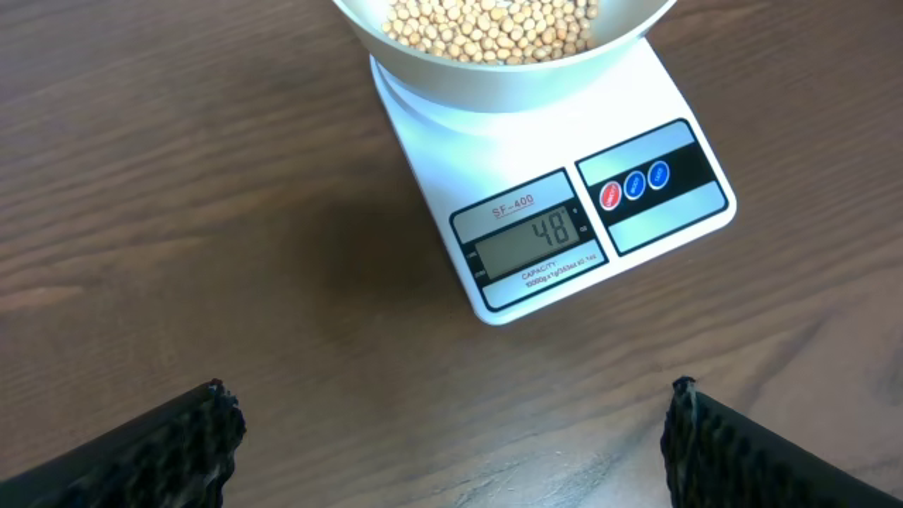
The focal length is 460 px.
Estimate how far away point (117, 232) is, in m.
0.262
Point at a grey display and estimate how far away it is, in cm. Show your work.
Location: (541, 234)
Edge pixels: (482, 261), (572, 222)
Size in pixels = √((572 - 482)² + (261 - 222)²) = 98 px
Real size ≈ 5.1 cm
Distance = focal length × real size / size in pixels = 460 × 5.1 / 98 = 23.9 cm
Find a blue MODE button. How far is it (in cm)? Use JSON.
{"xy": [659, 171], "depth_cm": 24.2}
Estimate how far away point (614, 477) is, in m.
0.224
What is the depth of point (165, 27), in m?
0.296
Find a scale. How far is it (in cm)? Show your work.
Location: (572, 185)
Edge pixels: (425, 196), (674, 87)
Size in pixels = √((674 - 425)² + (196 - 87)²) = 272 px
Real size ≈ 14.9 cm
Distance = focal length × real size / size in pixels = 460 × 14.9 / 272 = 25.2 cm
